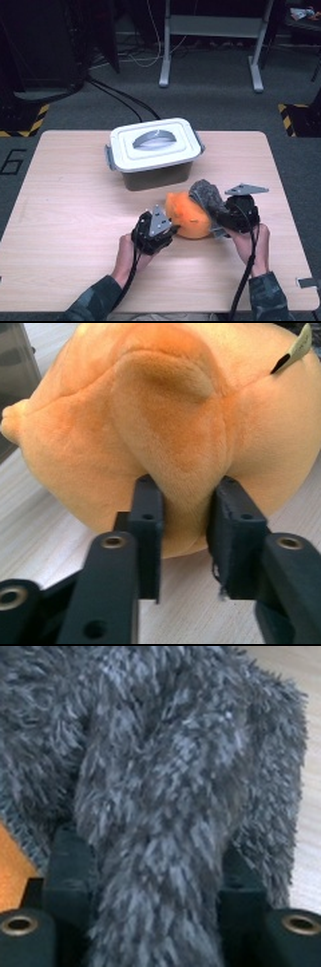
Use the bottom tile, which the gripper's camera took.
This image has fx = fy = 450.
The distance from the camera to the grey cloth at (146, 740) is 9.3 cm.
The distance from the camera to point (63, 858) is 8.4 cm.
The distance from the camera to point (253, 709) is 13.1 cm.
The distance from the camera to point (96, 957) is 7.1 cm.
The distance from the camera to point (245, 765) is 9.2 cm.
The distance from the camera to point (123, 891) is 7.5 cm.
